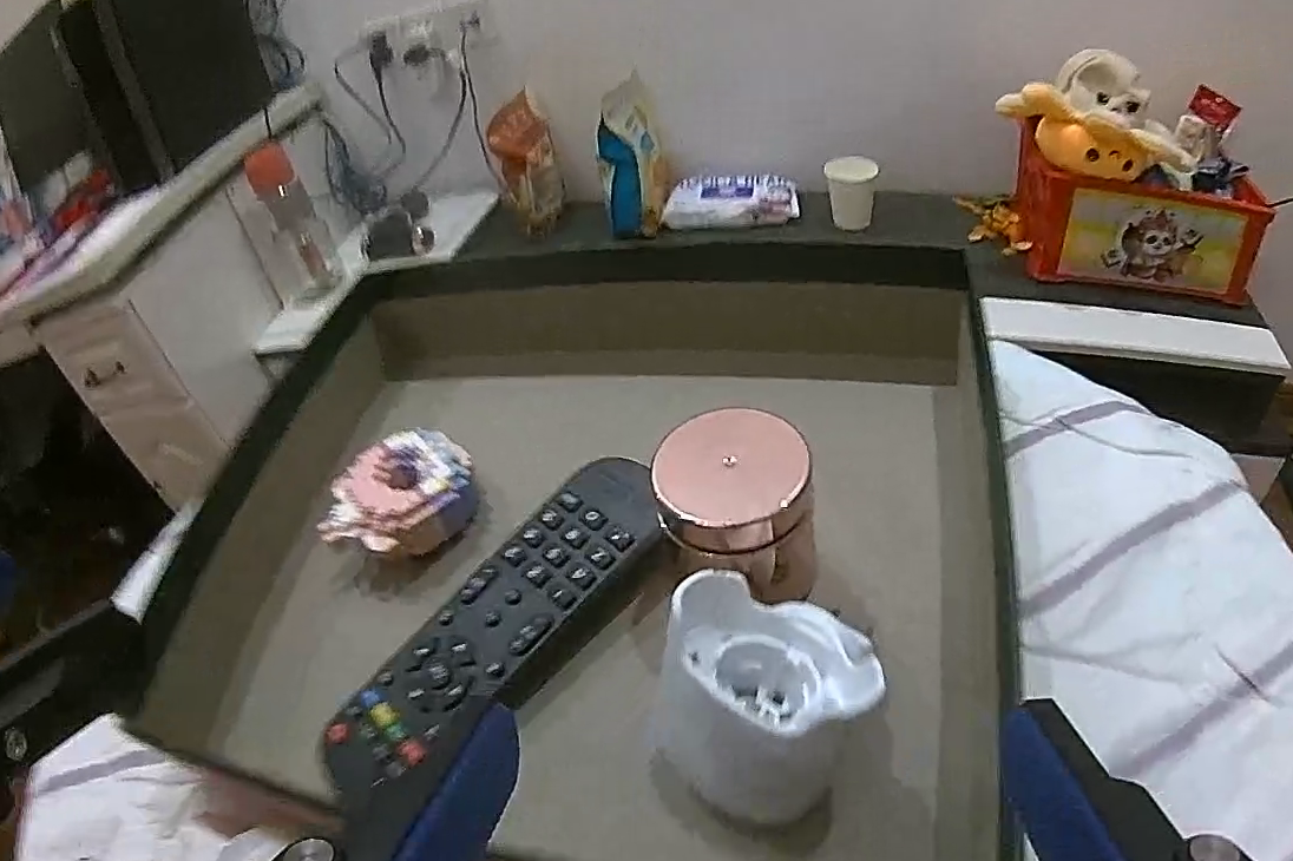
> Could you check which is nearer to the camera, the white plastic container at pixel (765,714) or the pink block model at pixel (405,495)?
the white plastic container
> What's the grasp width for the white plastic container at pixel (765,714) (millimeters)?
~49 millimeters
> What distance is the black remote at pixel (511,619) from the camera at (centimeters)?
~22.2 centimeters
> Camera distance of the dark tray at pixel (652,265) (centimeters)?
~28.6 centimeters
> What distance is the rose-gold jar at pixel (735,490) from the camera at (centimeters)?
~19.8 centimeters
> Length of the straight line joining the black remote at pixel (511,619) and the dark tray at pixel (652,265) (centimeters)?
~15.5 centimeters
